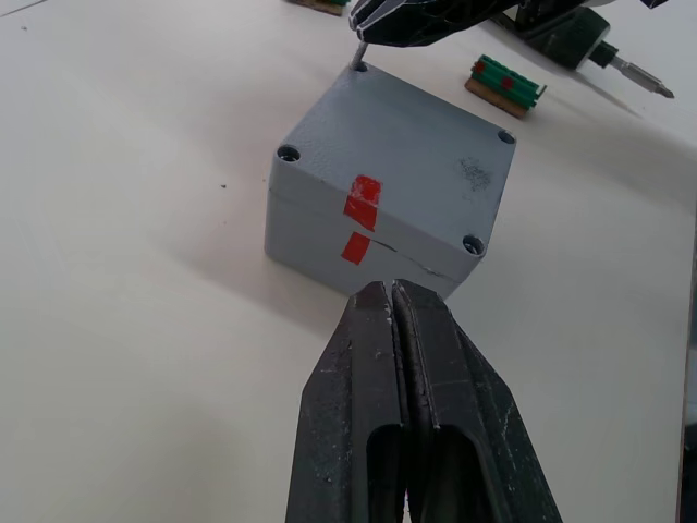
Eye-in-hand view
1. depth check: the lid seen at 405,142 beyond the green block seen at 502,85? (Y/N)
N.
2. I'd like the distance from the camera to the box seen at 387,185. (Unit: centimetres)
Around 14.7 cm.
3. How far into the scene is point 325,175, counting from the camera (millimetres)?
Around 142 mm.
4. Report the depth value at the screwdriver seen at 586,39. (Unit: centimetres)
Around 31.5 cm.
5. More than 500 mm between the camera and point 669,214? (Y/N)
N.
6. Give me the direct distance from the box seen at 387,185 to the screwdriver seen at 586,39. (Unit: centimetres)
Around 27.2 cm.
